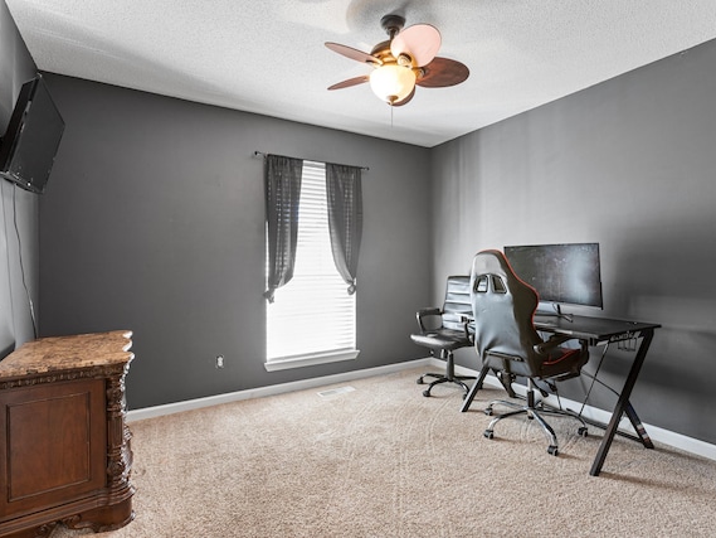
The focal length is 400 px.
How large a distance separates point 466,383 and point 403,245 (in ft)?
5.71

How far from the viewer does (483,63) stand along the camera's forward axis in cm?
288

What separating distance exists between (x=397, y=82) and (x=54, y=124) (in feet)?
6.53

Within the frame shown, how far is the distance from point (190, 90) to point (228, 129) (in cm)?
47

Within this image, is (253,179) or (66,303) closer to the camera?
(66,303)

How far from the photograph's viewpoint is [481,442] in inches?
110

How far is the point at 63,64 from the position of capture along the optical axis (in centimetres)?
294

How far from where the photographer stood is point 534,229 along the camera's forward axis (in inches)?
147

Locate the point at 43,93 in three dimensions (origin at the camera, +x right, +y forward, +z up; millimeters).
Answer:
(-1615, 2061, 899)

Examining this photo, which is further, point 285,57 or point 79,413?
point 285,57

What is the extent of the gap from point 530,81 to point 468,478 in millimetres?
2961

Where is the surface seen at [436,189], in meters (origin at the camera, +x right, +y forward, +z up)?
(0.98, 4.90, 0.99)

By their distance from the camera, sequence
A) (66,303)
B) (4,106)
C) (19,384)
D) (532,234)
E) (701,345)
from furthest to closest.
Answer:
(532,234)
(66,303)
(701,345)
(4,106)
(19,384)

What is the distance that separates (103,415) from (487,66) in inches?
129

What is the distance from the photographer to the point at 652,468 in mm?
2418

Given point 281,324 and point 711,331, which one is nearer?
point 711,331

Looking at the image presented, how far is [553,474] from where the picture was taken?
93.1 inches

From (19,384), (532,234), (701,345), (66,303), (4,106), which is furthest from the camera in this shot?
(532,234)

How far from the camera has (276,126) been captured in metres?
3.98

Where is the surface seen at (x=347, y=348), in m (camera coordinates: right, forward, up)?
(-0.11, 4.42, -0.88)

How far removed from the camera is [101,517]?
1.98m

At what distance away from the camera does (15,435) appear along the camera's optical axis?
5.93 ft

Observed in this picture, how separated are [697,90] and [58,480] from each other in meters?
4.37
